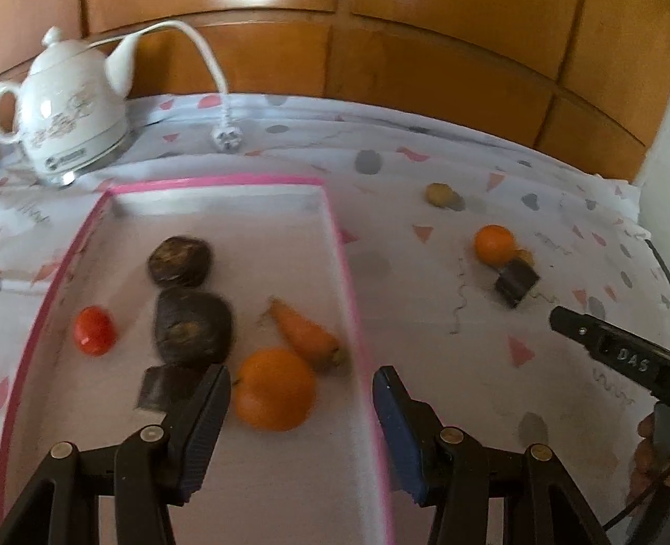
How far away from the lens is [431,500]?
0.060m

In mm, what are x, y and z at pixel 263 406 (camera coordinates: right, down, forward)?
(-29, 56, 122)

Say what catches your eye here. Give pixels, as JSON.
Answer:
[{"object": "pink-rimmed white tray", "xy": [344, 257]}]

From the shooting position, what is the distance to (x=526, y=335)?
0.219m

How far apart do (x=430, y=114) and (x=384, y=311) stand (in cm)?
37.6

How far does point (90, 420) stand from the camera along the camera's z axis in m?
0.122

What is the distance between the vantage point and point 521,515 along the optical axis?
4.9 cm

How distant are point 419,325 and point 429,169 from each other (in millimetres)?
200

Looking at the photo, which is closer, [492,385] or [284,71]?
[492,385]

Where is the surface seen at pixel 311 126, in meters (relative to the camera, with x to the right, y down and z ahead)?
(-0.027, -0.189, 0.385)

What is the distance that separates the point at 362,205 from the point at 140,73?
1.274ft

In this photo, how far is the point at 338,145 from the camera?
1.179 ft

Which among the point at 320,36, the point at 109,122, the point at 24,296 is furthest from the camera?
the point at 320,36

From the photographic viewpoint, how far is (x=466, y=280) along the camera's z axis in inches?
9.74

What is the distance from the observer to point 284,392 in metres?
0.127

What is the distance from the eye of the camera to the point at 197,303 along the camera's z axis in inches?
5.89

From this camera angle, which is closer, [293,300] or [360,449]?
[360,449]

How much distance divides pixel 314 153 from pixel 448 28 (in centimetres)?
29.4
